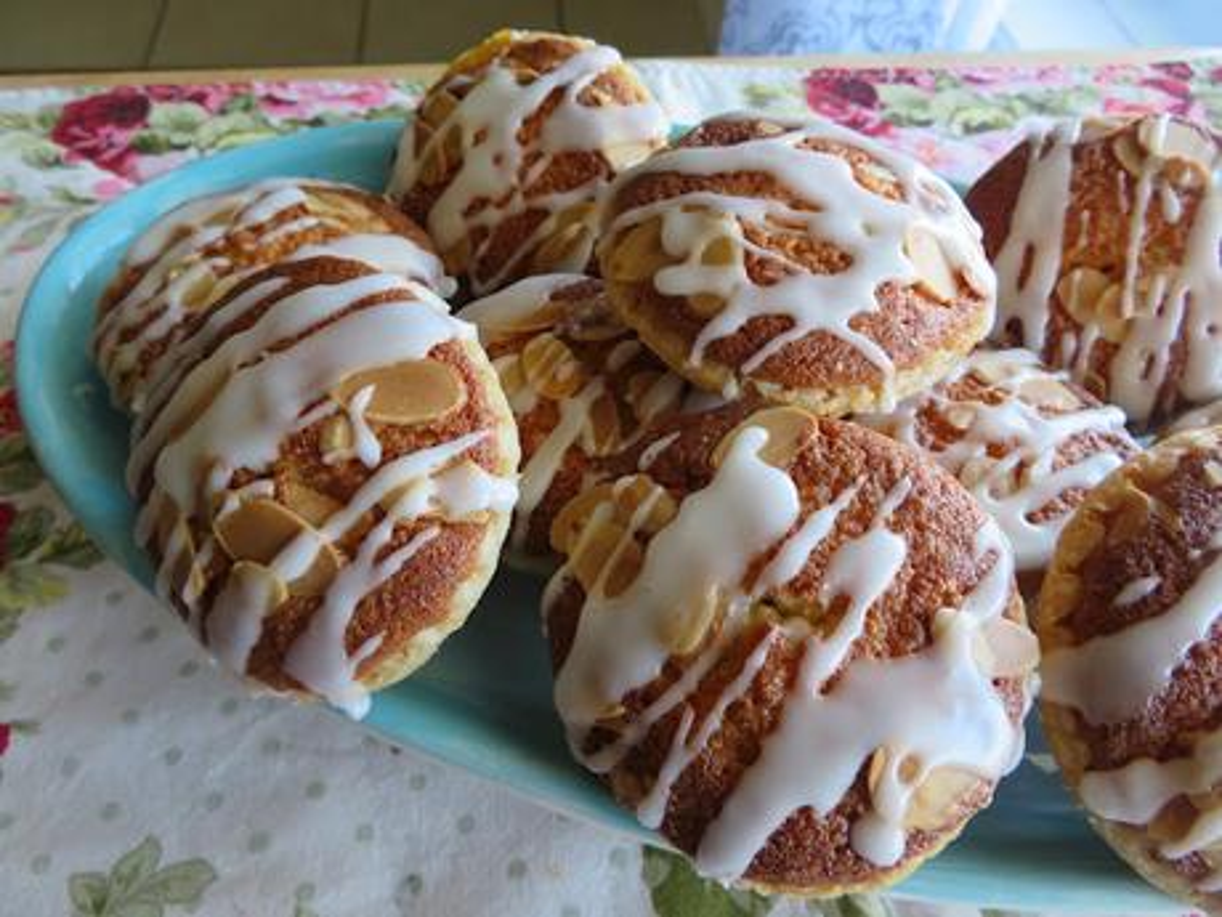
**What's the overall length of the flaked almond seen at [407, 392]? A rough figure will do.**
Approximately 2 centimeters.

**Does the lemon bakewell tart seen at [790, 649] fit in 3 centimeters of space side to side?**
Nope

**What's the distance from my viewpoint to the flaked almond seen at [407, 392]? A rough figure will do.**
Estimated at 29 centimeters.

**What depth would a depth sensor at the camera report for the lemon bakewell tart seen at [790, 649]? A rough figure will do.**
27 centimeters.

